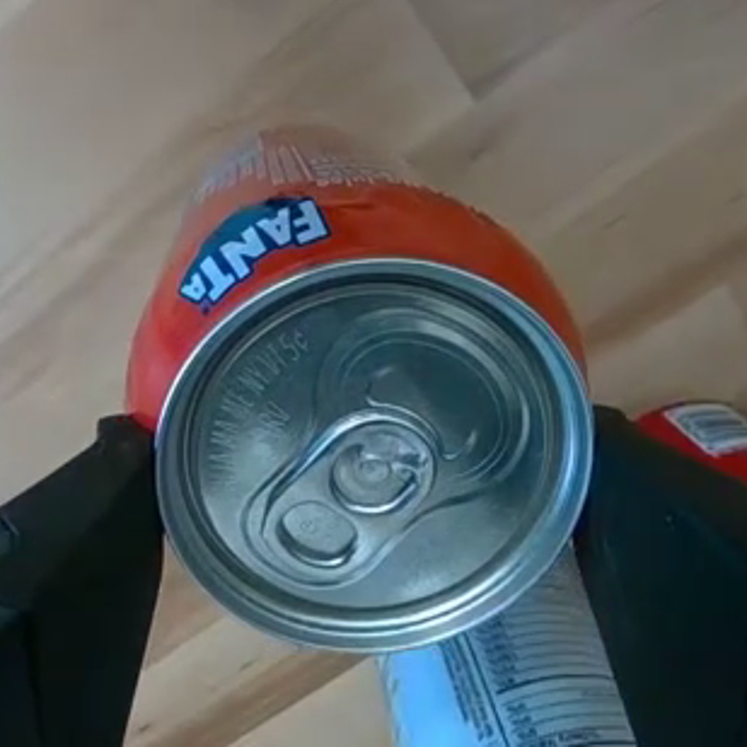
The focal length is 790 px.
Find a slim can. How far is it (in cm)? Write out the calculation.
Pixel: (356, 368)
Endpoints: (148, 307), (575, 512)
Apparent span = √((575 − 148)² + (512 − 307)²) = 474 px
Physical span ≈ 5.9 cm
Distance from the camera = focal length × physical span ÷ apparent span = 790 × 5.9 ÷ 474 = 9.8 cm
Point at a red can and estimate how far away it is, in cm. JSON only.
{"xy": [726, 441], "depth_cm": 21.2}
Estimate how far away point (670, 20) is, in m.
0.207
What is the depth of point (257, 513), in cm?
9.6
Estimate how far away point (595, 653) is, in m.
0.147
